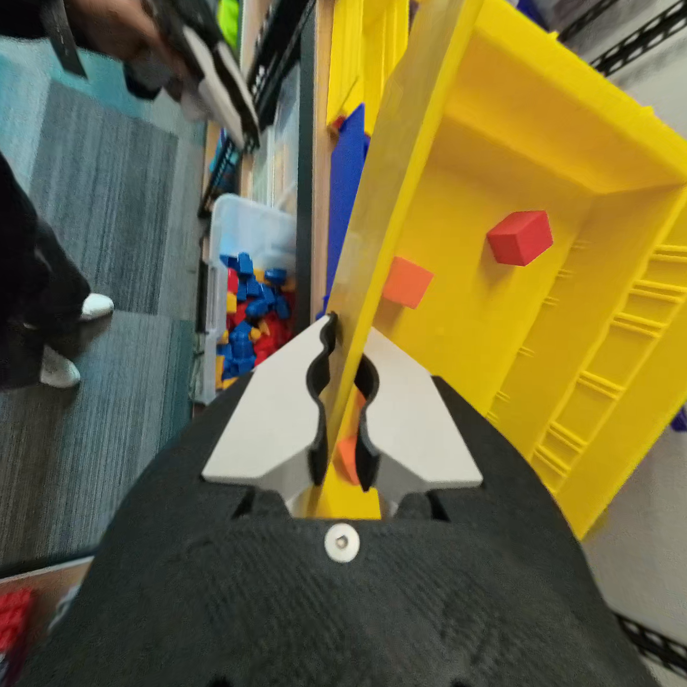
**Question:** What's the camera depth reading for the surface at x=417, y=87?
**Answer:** 10.4 cm.

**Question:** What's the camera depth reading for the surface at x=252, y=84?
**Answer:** 81.3 cm.

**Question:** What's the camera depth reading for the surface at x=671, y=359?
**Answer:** 17.7 cm.

